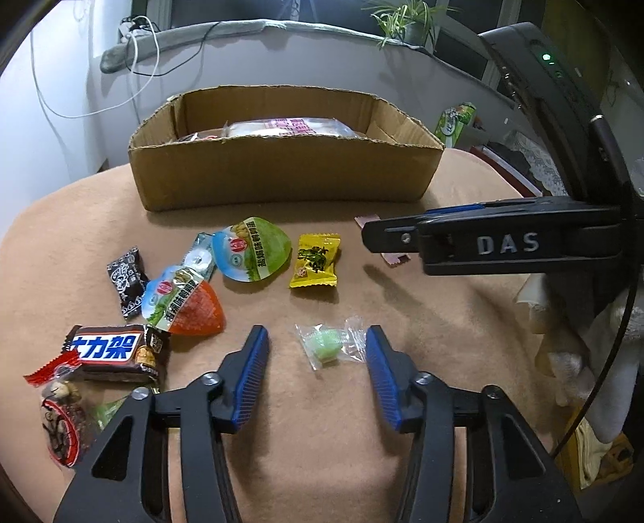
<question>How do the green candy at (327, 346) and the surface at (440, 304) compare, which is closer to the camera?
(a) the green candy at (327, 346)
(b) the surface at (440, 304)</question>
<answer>(a) the green candy at (327, 346)</answer>
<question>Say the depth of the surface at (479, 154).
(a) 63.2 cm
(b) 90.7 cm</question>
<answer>(a) 63.2 cm</answer>
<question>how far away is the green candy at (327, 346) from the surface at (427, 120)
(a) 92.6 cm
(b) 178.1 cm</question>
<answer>(a) 92.6 cm</answer>
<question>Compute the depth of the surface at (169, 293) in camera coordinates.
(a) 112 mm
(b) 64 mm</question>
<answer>(a) 112 mm</answer>
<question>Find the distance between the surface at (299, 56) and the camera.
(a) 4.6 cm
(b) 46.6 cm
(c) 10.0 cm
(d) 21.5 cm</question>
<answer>(b) 46.6 cm</answer>
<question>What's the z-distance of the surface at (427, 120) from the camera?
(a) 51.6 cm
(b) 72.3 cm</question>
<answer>(b) 72.3 cm</answer>
